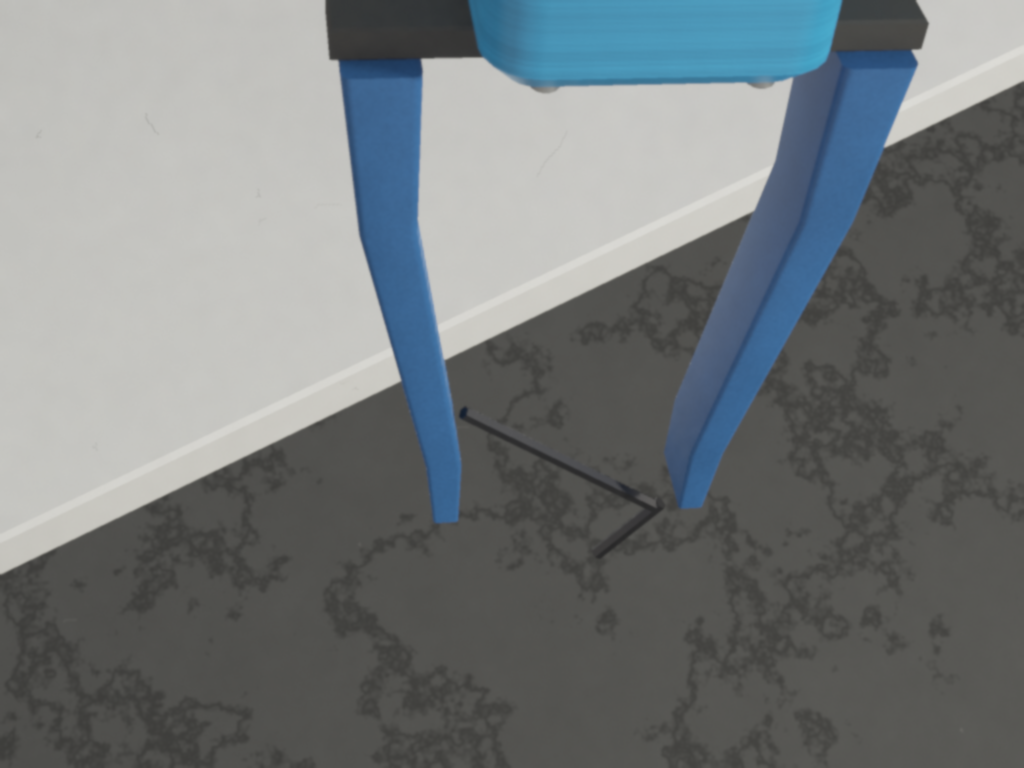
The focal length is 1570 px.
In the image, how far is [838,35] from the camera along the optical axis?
257 mm

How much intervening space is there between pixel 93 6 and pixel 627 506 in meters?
0.910

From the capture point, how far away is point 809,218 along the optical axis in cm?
28.1

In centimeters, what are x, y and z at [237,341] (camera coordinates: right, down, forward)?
(-9.1, -1.4, 52.2)

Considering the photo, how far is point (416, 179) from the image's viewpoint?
0.862 ft

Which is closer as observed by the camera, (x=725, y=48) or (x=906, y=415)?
(x=725, y=48)

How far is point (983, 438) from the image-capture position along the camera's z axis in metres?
1.429

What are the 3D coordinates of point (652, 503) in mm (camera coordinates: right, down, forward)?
(31, 27, 348)

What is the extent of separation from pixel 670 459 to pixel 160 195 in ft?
0.866

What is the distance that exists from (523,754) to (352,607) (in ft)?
0.642

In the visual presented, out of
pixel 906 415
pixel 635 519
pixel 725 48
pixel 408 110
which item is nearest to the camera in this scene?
pixel 725 48

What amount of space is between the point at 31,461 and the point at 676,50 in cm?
33.8

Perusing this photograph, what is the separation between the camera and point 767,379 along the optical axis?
1.448 metres

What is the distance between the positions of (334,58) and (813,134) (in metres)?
0.085

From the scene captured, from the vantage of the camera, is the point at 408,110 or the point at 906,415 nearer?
the point at 408,110

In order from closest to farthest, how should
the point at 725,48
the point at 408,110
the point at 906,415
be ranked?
the point at 725,48, the point at 408,110, the point at 906,415

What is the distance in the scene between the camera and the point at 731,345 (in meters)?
0.309

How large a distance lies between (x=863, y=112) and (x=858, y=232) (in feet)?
4.168

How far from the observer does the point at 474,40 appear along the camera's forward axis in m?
0.249

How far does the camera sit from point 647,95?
1.821 ft

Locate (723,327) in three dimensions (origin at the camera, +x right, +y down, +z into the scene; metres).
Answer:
(0.042, -0.011, 0.314)

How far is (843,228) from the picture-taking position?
0.931 ft
